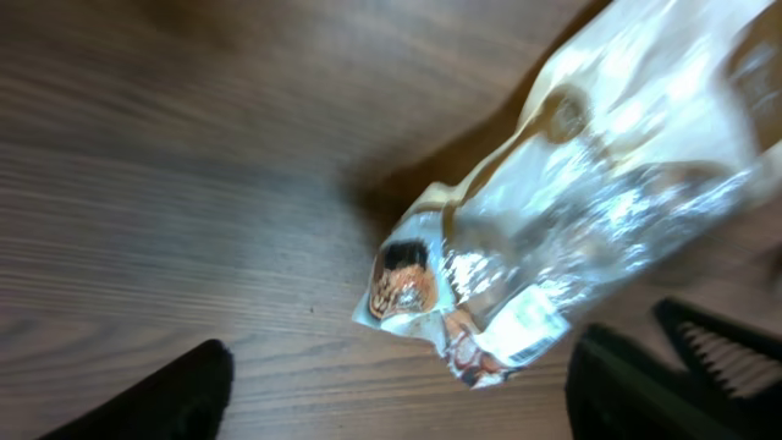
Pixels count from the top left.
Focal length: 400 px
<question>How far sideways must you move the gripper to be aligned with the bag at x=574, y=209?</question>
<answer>8.1 cm to the right, approximately.</answer>
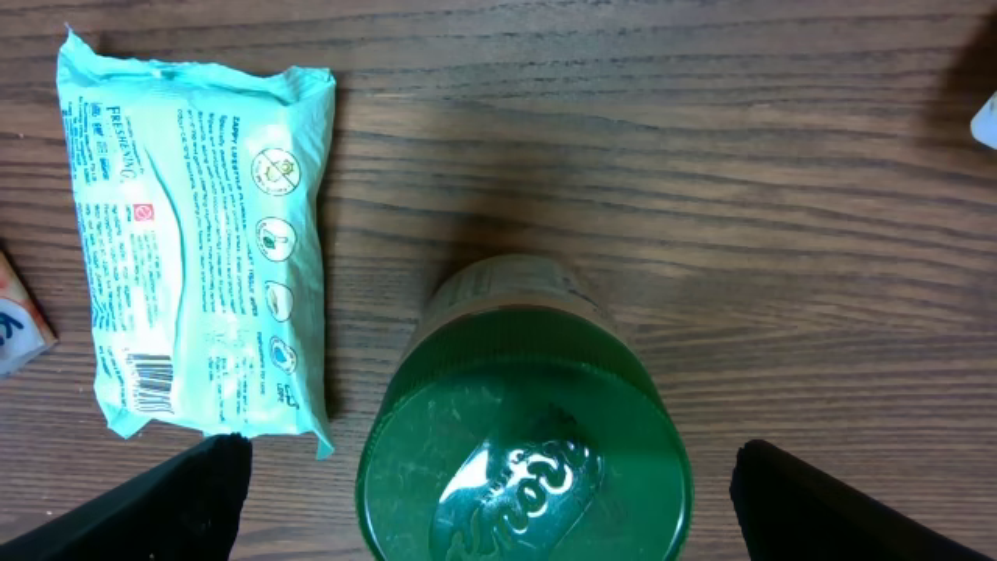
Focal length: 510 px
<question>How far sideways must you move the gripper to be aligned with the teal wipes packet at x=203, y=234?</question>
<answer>8.6 cm to the left, approximately.</answer>
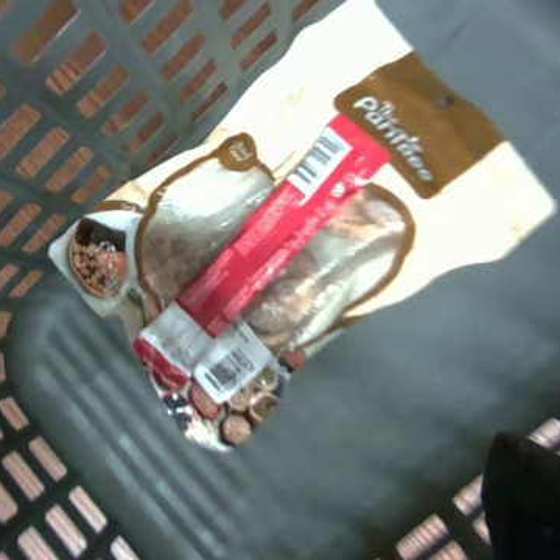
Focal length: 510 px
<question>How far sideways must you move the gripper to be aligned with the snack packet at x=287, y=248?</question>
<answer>4.0 cm to the right, approximately.</answer>
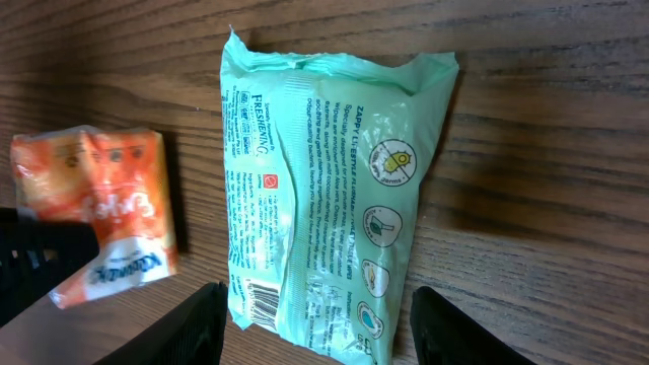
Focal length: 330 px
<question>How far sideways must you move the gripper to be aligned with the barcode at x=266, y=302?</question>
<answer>2.3 cm to the left, approximately.</answer>
